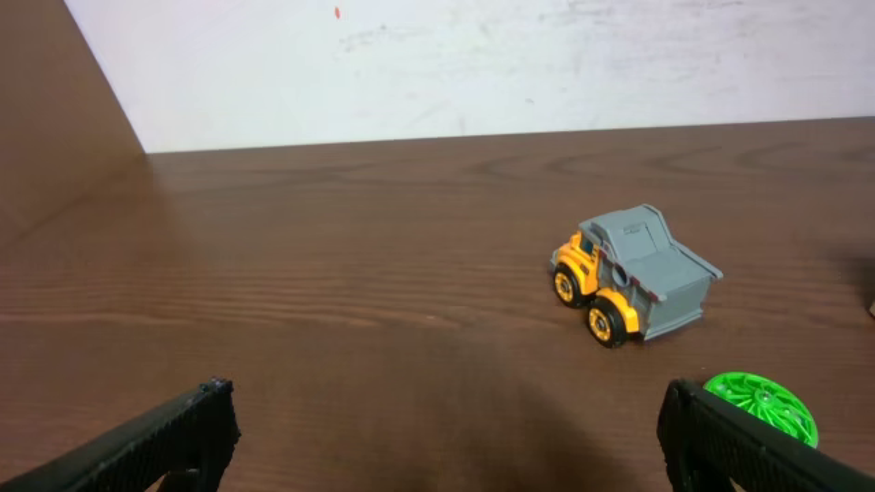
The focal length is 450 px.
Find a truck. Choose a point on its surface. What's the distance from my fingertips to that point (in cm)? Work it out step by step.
Where the fingertips would meet: pixel (435, 403), depth ~ 9.5 cm
Truck: pixel (630, 275), depth ~ 26.6 cm
Ahead = object depth - fingertip depth = 26.6 - 9.5 = 17.1 cm
Right of the fingertips ~ 11.5 cm
Down from the fingertips ~ -1.7 cm
Distance = sqrt(ahead**2 + right**2 + down**2) = sqrt(17.1**2 + 11.5**2 + (-1.7)**2) = 20.7 cm
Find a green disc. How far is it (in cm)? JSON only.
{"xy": [755, 394], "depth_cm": 23.3}
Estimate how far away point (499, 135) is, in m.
0.596
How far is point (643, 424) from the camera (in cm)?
25.3
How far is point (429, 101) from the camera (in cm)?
58.4
